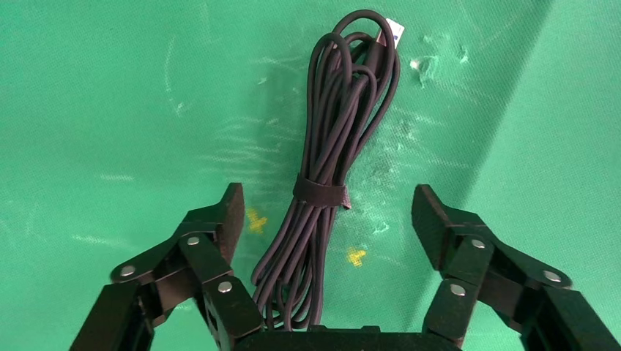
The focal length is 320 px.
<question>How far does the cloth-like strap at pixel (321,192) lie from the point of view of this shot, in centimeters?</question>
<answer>Roughly 13.7 centimeters from the viewpoint.</answer>
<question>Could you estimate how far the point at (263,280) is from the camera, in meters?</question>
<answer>Depth: 0.147 meters.</answer>
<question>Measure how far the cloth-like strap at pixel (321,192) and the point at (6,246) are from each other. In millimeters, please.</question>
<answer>165 millimeters</answer>
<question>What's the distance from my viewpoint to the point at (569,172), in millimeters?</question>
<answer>Around 152 millimeters.</answer>
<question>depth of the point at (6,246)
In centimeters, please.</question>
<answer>The depth is 16.2 centimeters.</answer>
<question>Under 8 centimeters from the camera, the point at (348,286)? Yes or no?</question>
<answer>No</answer>
